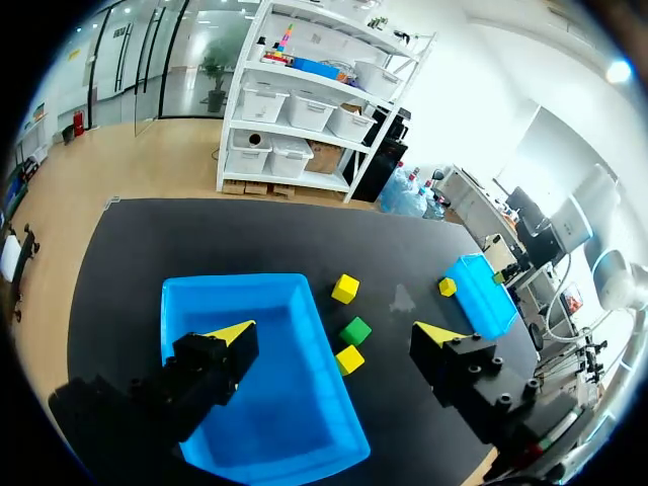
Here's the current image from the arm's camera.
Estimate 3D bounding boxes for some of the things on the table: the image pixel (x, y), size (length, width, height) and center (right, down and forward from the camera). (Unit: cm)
- yellow cube: [345, 290], [3.3, 3.3, 2.9], [3.2, 7.5, 33.2] cm

